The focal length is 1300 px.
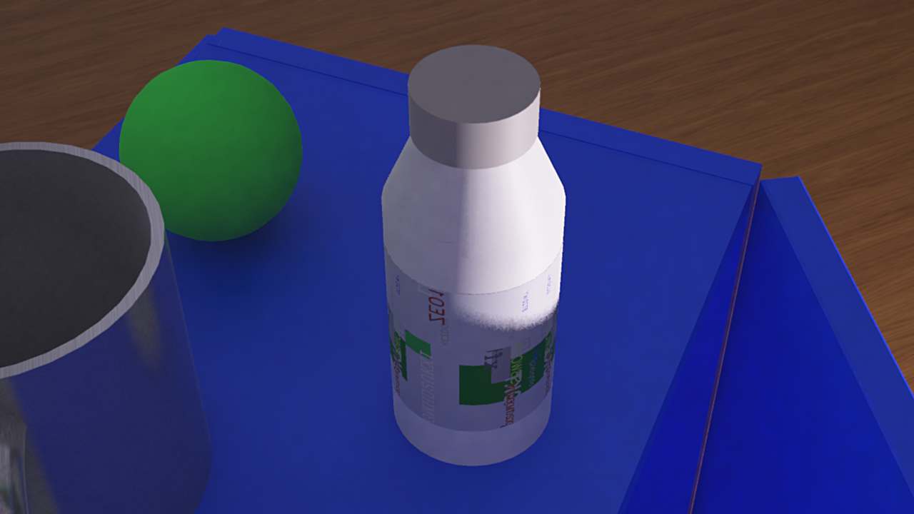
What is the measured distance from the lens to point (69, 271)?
354 millimetres

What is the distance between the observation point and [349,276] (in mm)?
408

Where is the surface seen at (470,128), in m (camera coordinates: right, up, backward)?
(0.003, 0.028, -0.283)

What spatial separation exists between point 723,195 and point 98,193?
210mm

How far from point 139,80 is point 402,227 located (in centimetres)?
122.8

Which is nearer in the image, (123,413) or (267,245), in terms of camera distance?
(123,413)

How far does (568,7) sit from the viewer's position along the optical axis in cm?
157.2

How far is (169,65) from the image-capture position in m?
1.488

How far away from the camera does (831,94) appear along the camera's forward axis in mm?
1443

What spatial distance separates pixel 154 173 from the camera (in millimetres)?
384

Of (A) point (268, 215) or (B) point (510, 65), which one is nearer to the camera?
(B) point (510, 65)

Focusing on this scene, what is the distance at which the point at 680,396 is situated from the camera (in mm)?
522

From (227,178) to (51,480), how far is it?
0.387ft

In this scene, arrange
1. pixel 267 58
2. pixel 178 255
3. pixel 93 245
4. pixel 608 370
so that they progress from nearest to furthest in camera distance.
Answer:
pixel 93 245 → pixel 608 370 → pixel 178 255 → pixel 267 58

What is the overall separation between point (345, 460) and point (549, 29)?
1234 mm

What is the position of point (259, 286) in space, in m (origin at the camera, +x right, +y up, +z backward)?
(-0.062, -0.009, -0.405)

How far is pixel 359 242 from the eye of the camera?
41.9cm

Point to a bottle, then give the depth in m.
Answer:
(473, 259), 0.300 m
